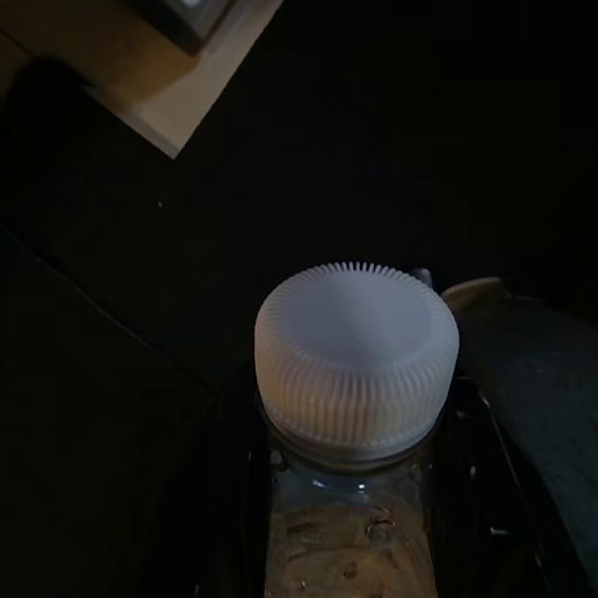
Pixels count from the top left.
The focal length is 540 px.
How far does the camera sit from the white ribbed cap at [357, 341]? 2.8 inches.
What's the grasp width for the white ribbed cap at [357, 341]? 1.1 inches.
